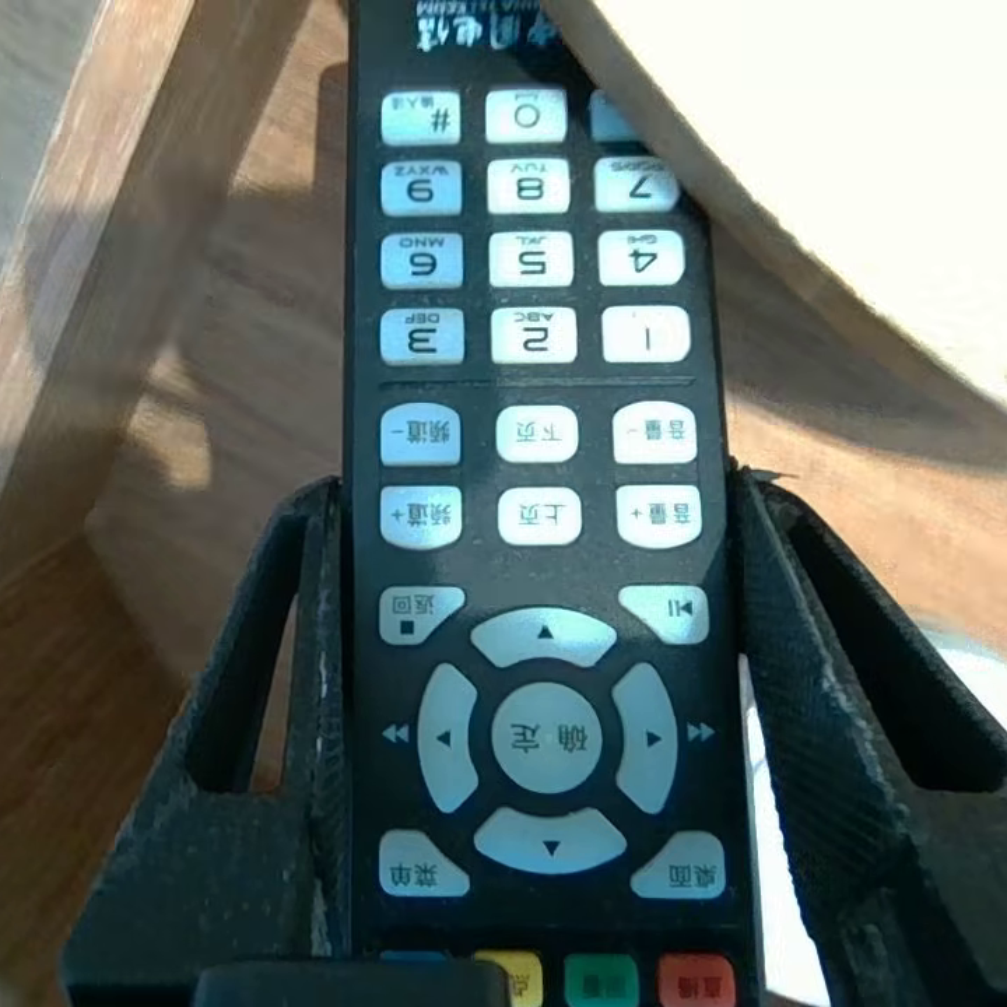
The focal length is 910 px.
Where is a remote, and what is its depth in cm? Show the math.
Location: (532, 279)
Opposite edges: (347, 506), (726, 500)
Size in the image = √((726 - 347)² + (506 - 500)²) = 379 px
Real size ≈ 3.7 cm
Depth = focal length · real size / size in the image = 910 · 3.7 / 379 = 8.9 cm
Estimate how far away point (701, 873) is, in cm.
8.2
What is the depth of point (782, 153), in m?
0.10
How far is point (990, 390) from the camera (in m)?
0.10
